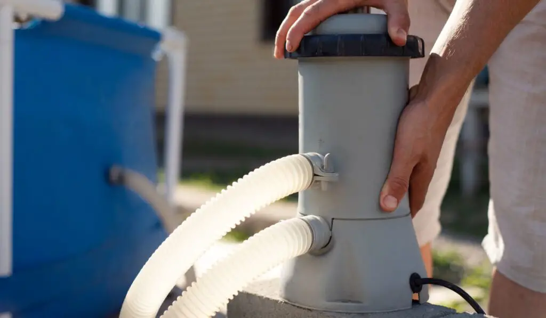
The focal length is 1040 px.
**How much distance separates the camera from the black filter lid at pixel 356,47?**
About 1.29m

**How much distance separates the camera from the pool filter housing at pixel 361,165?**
About 1.33m

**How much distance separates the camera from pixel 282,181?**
About 1.29m

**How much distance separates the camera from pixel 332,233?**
About 1.33m

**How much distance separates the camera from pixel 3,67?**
About 1.69m

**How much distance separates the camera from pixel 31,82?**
About 1.85m

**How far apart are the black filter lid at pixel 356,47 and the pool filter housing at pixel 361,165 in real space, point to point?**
About 0.15m

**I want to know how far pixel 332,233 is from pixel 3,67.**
About 0.67m

